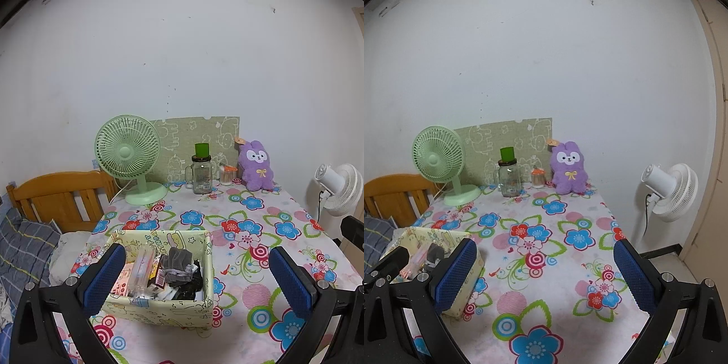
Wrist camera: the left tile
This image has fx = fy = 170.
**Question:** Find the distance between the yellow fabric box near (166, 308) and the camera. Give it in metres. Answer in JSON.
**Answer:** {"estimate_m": 0.179}

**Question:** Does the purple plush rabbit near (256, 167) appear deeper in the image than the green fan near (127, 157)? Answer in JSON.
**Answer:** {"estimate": true}

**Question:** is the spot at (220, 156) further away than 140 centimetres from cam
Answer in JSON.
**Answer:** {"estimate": false}

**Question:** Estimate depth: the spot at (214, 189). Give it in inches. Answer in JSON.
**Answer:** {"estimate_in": 26.8}

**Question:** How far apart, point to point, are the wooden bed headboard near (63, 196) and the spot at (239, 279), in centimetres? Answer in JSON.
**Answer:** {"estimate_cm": 91.7}

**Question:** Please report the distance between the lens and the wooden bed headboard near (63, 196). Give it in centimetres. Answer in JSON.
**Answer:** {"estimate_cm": 77.7}

